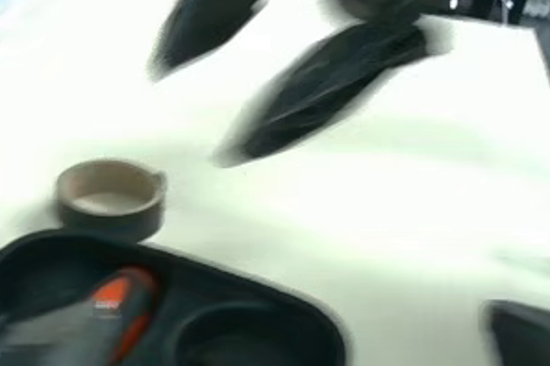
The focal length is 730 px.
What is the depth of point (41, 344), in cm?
8.7
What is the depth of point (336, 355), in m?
0.248
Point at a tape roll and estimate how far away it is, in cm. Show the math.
Position in the image: (86, 193)
Edge pixels: (56, 183), (164, 210)
Apparent size = sqrt((164 - 56)^2 + (210 - 183)^2) = 111 px
Real size: about 5.2 cm
Distance from the camera = focal length * real size / apparent size = 730 * 5.2 / 111 = 34.2 cm
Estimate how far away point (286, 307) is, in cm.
26.1
